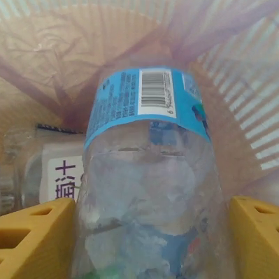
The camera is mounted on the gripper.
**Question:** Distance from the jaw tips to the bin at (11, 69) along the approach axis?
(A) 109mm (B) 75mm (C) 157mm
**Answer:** (A)

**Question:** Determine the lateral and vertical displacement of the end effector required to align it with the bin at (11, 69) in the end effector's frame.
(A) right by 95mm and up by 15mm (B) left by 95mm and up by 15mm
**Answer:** (B)

